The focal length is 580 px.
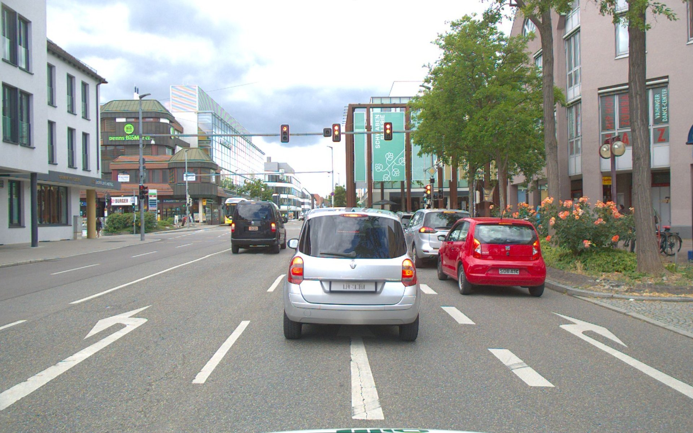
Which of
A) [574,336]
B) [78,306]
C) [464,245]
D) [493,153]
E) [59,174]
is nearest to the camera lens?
[574,336]

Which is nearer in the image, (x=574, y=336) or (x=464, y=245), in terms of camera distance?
(x=574, y=336)

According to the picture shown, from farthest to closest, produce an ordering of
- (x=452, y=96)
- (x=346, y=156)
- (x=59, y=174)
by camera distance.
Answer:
(x=346, y=156) → (x=59, y=174) → (x=452, y=96)

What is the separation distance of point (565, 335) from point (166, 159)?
71250mm

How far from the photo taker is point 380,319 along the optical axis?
6.66 meters

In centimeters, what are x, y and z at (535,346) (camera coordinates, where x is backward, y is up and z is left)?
(-690, -151, -217)

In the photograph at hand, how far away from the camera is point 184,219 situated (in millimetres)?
67330

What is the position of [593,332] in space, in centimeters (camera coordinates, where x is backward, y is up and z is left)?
(-773, -152, -320)

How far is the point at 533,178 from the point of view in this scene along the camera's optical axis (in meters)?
31.0

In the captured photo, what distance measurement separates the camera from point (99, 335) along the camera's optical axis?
7123 millimetres

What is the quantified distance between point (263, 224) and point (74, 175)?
2126 cm

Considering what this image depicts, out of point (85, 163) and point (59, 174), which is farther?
point (85, 163)

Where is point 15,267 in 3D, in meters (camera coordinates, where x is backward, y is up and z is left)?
(-18.59, -1.65, 10.74)

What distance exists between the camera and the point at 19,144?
82.8 feet

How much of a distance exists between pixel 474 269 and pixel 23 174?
23958 millimetres

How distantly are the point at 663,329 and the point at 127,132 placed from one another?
78.1 meters

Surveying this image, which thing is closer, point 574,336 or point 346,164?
point 574,336

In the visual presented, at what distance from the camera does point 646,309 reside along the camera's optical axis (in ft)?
31.5

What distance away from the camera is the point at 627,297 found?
10594mm

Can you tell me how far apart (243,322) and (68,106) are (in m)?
32.5

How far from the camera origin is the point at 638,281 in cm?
1120

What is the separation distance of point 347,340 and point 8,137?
23644 millimetres

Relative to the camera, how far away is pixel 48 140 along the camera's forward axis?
2786 cm
